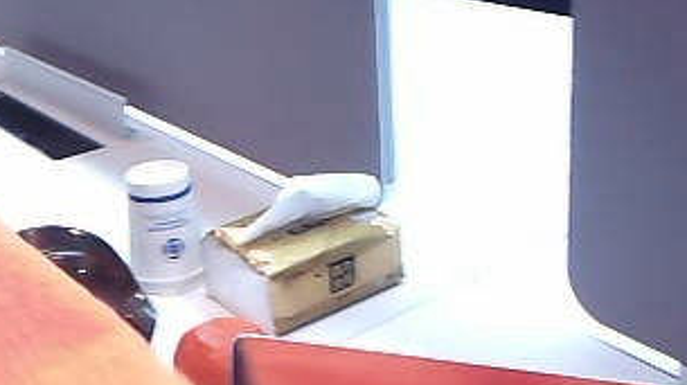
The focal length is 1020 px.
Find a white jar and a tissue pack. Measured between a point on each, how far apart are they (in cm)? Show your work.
White jar: at (165, 264), depth ≈ 85.4 cm
Tissue pack: at (300, 271), depth ≈ 77.7 cm
Offset in the image plane ≈ 10.9 cm
Depth offset = 85.4 − 77.7 = 7.7 cm
Total distance = √(offset in the image plane² + depth offset²) = √(10.9² + 7.7²) = 13.3 cm
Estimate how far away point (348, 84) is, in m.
0.90
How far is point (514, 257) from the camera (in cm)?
87.7
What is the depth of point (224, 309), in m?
0.83
